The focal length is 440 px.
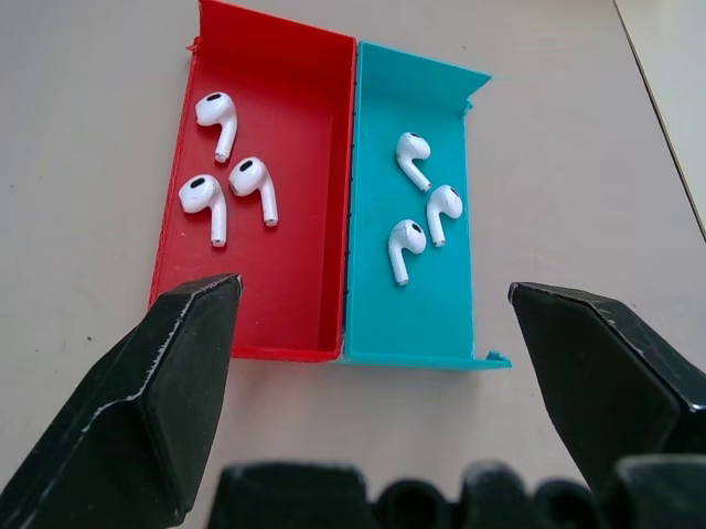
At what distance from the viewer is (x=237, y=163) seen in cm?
20.0

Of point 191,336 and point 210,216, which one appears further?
point 210,216

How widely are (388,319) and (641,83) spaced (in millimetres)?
270

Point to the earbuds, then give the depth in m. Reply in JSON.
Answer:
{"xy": [249, 176], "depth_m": 0.189}

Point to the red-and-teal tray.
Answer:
(276, 341)

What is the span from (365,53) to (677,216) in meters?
0.23

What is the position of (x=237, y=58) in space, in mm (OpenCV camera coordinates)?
(-54, -100, 212)

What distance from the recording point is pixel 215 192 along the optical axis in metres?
0.18

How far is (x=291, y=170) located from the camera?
20.8 cm

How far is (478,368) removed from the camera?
18.0 cm

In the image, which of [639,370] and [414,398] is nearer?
[639,370]

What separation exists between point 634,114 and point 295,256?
263 mm

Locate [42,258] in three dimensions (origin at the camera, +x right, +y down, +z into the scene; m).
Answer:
(-0.121, -0.002, 0.171)

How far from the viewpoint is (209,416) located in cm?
8.0

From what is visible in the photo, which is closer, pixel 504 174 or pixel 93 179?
pixel 93 179

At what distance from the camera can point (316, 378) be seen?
0.611 ft

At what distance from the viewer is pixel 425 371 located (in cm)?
20.1

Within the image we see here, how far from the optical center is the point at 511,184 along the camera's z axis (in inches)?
9.70

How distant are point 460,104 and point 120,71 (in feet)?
0.56
